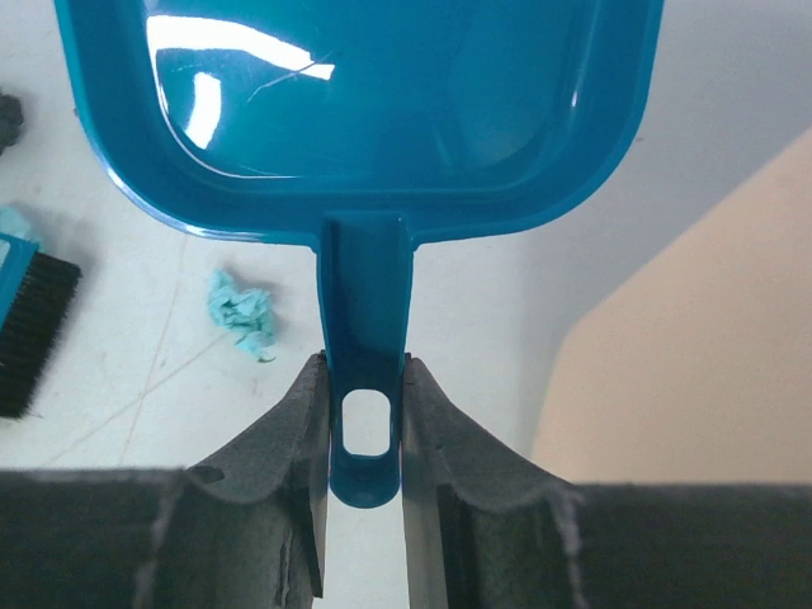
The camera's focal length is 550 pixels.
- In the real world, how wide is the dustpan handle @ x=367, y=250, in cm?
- 1.8 cm.
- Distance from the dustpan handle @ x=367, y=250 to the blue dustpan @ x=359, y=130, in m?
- 0.029 m.
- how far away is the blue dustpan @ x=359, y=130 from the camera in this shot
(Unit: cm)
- 12.6 cm.
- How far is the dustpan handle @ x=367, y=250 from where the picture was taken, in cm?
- 12.1 cm.
